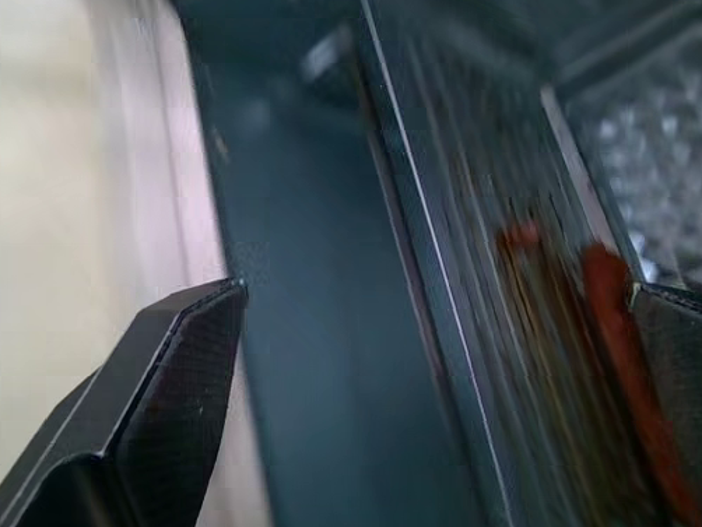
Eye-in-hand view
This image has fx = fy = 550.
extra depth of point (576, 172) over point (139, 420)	18.3 cm
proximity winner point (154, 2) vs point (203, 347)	Point (203, 347)
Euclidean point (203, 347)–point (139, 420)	1.8 cm
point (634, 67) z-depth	23.9 cm
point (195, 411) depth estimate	7.6 cm
